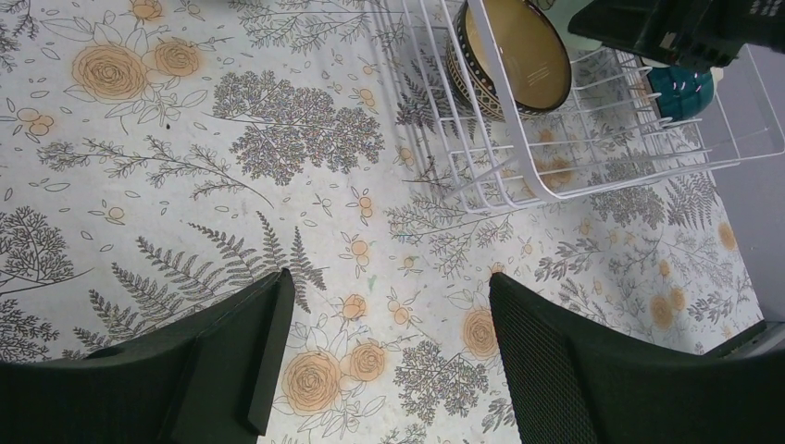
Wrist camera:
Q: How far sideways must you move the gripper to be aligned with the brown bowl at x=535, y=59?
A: Right: 123 millimetres.
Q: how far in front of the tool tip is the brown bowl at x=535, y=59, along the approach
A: 247 millimetres.
